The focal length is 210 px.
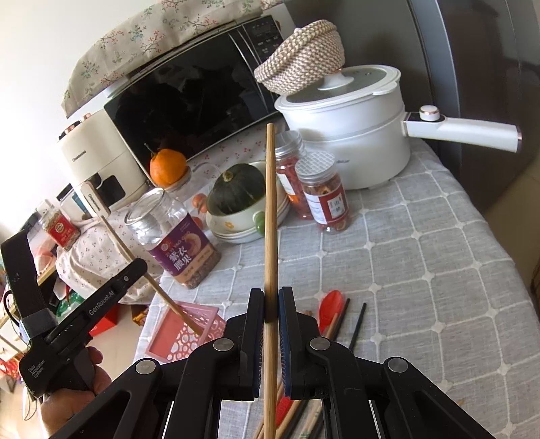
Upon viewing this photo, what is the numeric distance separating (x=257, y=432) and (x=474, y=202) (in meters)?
0.72

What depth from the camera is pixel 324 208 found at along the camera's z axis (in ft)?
1.16

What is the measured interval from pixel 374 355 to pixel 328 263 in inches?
6.14

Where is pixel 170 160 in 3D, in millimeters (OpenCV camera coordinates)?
(-203, -134, 454)

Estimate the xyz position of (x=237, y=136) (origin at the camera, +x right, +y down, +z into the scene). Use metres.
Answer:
(-0.092, -0.245, 0.631)

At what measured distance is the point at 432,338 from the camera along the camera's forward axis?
0.21 meters

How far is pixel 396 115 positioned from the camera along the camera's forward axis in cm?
33.7

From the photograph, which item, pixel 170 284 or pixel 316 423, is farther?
pixel 170 284

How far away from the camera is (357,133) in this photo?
344mm

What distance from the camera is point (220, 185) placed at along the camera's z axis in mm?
434

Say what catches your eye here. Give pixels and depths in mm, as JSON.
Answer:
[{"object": "grey checked tablecloth", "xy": [422, 270], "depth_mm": 275}, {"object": "red spoon", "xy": [330, 309], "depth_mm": 291}, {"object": "basket", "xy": [176, 338], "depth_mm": 265}]

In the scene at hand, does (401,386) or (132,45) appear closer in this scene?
(401,386)

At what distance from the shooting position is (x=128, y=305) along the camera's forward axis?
0.97 meters

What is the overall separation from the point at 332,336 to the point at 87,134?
729 millimetres

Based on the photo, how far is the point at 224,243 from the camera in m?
0.48

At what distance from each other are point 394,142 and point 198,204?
44.5 cm

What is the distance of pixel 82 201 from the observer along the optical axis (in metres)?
0.60

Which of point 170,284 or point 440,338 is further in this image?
point 170,284
